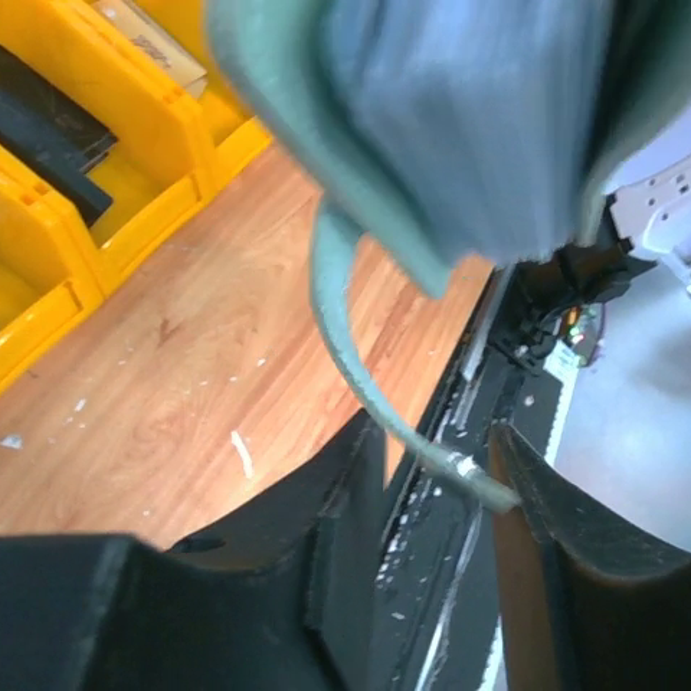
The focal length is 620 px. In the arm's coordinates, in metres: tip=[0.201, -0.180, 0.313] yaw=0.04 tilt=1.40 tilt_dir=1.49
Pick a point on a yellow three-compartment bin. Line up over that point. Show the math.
Yellow three-compartment bin: pixel (48, 265)
Going straight down, the gripper lands at: (153, 573)
Error right in the image: about -0.104 m
Error up in the image: about 0.157 m
Image right, in the arm's axes = (cos(yaw), sin(yaw)) = (cos(0.04), sin(0.04)) = (0.999, 0.040)
Image up, in the arm's axes = (-sin(yaw), cos(yaw)) = (-0.040, 0.999)
Move = error right * image right + error up * image up = -0.104 * (0.999, 0.040) + 0.157 * (-0.040, 0.999) = (-0.110, 0.153) m
Target = tip + move = (0.201, -0.180) + (-0.110, 0.153) = (0.091, -0.027) m
Distance to move = sqrt((-0.110)^2 + 0.153^2) = 0.188 m
Lined up before the move (within 0.02 m)? 0.188 >= 0.02, so no
